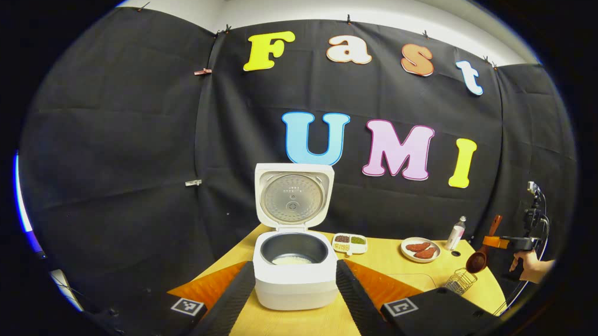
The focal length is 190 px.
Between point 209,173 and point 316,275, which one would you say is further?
point 209,173

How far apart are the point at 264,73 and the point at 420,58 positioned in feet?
2.837

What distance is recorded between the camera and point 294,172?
533 millimetres

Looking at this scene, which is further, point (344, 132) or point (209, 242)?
point (209, 242)

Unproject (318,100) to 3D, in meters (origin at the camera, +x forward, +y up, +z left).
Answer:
(0.859, 0.375, -0.096)

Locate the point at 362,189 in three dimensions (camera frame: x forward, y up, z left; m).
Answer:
(0.875, -0.118, -0.314)

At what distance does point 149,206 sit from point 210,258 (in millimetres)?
638

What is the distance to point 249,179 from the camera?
0.989 metres

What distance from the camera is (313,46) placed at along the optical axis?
801mm

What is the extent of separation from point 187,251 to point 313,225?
0.813 metres

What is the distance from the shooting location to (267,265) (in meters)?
0.377

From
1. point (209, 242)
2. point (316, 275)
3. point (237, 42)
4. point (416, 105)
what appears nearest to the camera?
point (316, 275)

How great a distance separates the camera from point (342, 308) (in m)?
0.374

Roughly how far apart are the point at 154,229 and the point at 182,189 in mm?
301

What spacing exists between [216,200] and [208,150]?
1.112 feet

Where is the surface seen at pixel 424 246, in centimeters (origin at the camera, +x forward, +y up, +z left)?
(66.7, -40.9, -60.2)

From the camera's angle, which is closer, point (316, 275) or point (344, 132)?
point (316, 275)

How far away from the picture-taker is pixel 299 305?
354 mm

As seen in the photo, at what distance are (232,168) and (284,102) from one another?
487 mm

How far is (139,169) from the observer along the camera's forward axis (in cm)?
60.9

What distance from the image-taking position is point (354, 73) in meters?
0.797

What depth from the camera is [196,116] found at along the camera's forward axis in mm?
923

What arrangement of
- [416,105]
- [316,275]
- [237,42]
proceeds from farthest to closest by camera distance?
[237,42] → [416,105] → [316,275]
